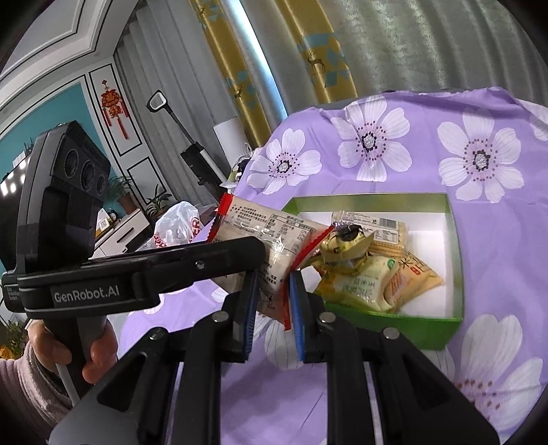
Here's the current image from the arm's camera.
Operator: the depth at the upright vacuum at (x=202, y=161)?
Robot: around 1303mm
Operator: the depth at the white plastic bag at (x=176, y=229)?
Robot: around 807mm
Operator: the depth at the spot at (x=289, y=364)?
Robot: around 198mm
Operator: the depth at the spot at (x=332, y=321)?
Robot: around 74mm
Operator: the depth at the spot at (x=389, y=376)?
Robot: around 46mm
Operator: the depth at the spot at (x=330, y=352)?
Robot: around 61mm
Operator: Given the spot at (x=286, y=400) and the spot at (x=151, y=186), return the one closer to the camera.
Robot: the spot at (x=286, y=400)
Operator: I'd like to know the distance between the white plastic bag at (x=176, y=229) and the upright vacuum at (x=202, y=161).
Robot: around 669mm
